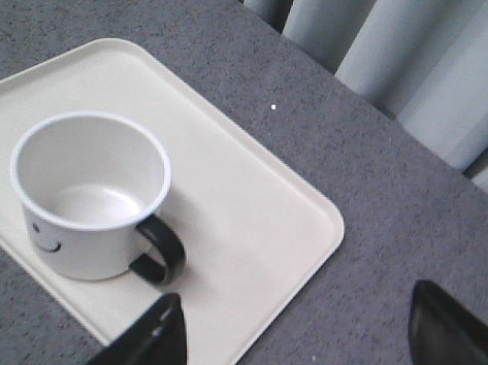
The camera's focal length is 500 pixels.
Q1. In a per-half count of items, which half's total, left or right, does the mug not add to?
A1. Right.

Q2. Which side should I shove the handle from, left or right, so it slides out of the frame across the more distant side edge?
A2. Left.

